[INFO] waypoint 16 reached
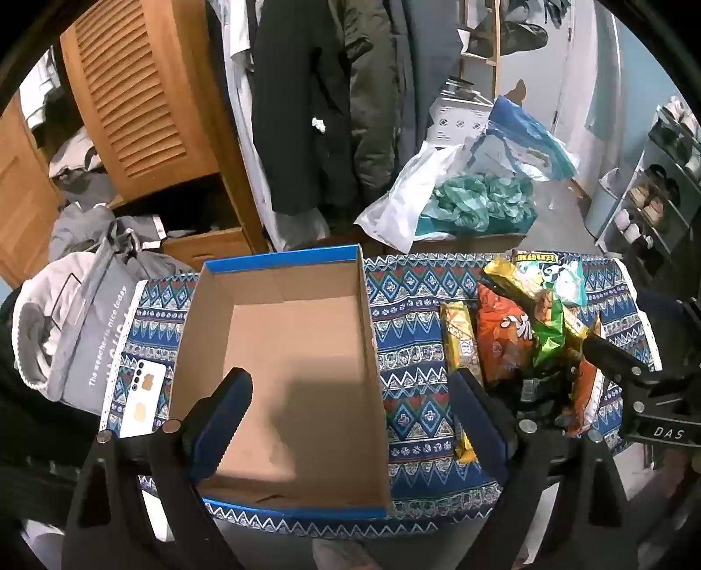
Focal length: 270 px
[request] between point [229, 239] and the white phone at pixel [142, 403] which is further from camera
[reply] point [229, 239]
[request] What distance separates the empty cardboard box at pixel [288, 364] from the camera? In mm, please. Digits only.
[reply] 366
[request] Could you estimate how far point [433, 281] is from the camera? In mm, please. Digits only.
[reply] 409
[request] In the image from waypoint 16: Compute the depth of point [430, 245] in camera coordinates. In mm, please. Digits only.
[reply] 563
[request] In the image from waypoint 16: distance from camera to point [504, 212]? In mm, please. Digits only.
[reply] 487
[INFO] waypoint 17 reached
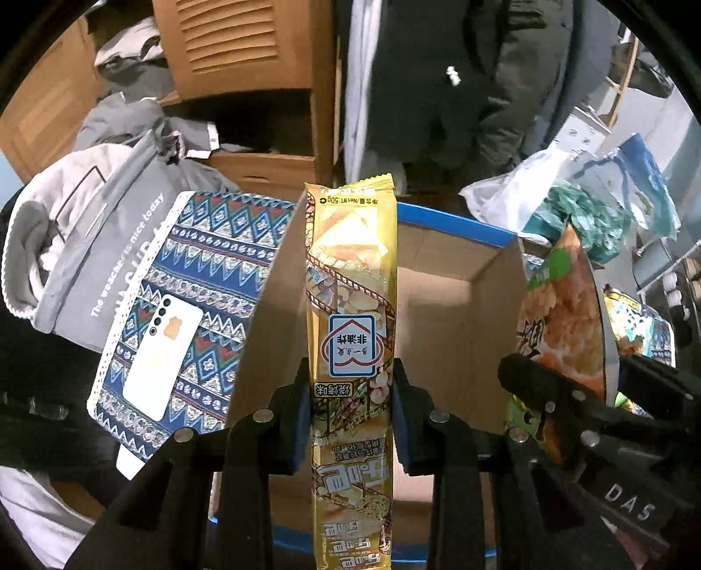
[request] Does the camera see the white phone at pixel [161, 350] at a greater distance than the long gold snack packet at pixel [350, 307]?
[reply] yes
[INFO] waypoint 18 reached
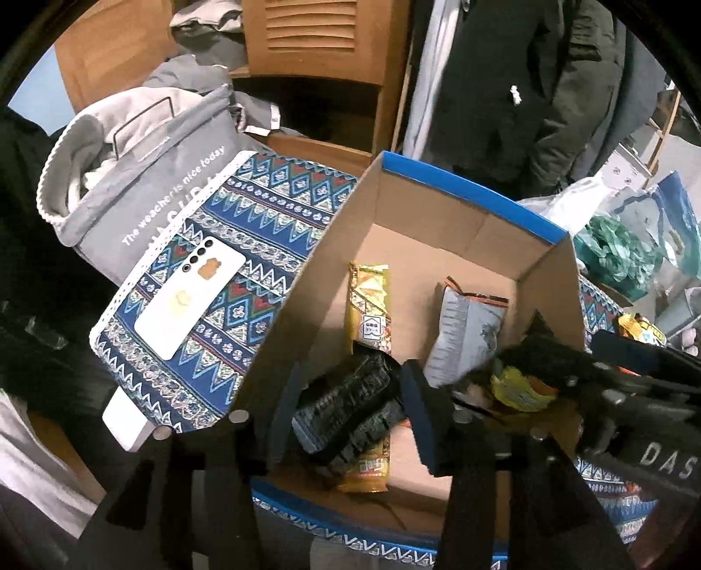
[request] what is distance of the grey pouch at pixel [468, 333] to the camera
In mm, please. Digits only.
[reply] 227
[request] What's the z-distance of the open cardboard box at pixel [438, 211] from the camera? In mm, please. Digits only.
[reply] 277
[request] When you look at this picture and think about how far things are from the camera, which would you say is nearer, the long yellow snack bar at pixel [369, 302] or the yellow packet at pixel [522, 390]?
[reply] yellow packet
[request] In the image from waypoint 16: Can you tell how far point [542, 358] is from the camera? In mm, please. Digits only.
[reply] 290
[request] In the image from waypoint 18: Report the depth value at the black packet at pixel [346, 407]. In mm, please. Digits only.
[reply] 167
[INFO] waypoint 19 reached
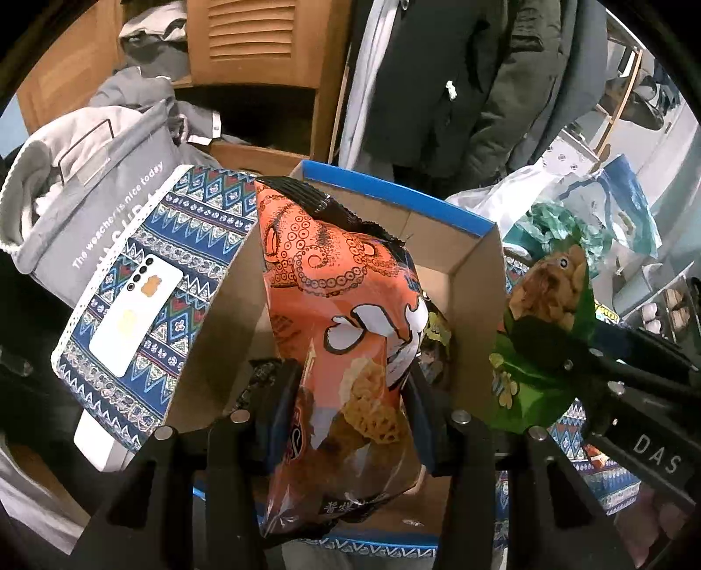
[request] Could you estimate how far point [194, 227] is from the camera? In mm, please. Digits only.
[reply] 324
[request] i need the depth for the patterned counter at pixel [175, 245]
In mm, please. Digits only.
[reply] 307
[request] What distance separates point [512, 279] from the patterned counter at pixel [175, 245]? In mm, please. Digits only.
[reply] 478
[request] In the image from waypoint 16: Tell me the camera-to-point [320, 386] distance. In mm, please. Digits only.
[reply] 345
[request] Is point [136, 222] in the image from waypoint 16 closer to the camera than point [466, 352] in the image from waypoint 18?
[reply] no
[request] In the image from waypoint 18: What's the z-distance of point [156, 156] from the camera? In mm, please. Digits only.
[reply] 264
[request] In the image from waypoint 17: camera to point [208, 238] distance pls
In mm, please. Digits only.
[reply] 344
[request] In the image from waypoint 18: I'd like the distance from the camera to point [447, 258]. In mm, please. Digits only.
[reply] 318
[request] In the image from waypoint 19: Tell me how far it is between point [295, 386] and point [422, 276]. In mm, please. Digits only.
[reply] 280
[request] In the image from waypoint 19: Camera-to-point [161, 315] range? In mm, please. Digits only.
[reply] 264
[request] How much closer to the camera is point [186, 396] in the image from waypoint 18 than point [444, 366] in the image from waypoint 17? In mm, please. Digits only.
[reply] 59
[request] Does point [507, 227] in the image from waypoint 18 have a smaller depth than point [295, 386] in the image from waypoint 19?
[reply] no
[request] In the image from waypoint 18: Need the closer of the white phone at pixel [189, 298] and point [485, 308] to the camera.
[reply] point [485, 308]
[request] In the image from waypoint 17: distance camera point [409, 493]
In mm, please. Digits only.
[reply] 224
